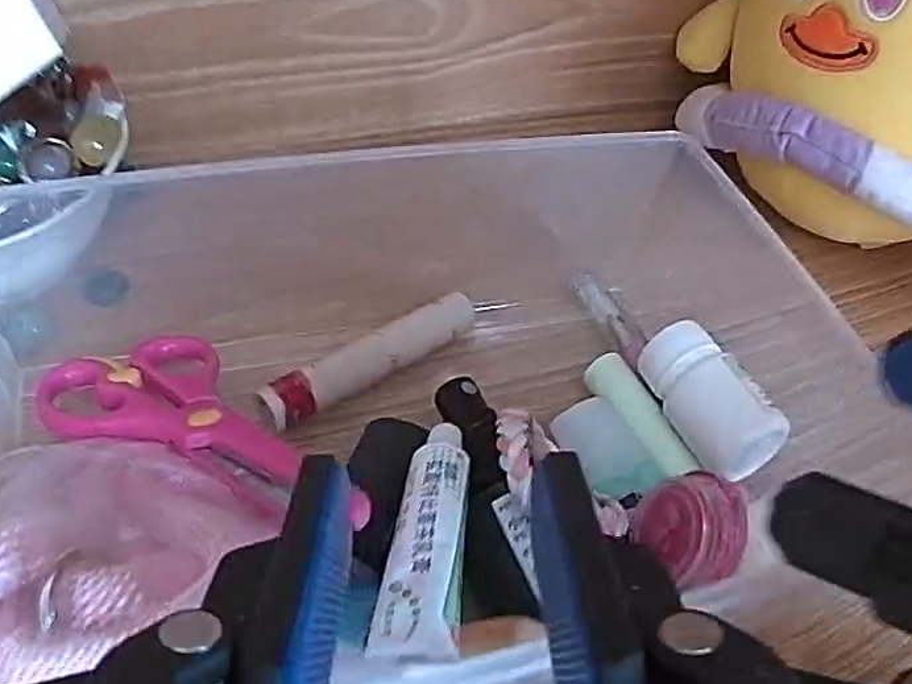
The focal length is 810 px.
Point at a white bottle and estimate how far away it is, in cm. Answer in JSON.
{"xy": [718, 409], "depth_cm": 22.9}
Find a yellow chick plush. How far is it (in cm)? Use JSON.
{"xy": [879, 33], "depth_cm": 28.8}
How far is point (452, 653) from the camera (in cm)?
14.0
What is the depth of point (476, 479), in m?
0.199
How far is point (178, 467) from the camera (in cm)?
18.9
